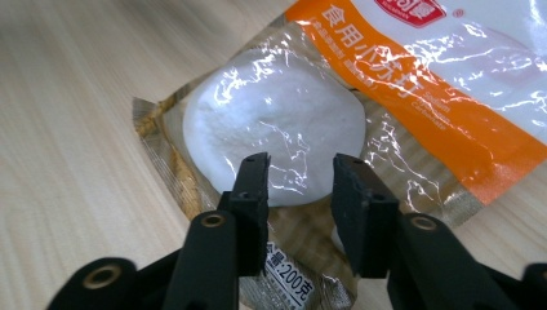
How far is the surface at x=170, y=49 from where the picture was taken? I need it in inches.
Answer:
7.8 inches.
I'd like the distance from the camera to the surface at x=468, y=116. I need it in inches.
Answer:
5.1 inches.
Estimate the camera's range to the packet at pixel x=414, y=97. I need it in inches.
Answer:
5.5 inches.
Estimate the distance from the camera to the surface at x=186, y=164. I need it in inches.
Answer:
5.6 inches.
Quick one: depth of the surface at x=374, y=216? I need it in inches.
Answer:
2.7 inches.
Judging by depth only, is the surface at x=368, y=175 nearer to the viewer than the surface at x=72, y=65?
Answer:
Yes.
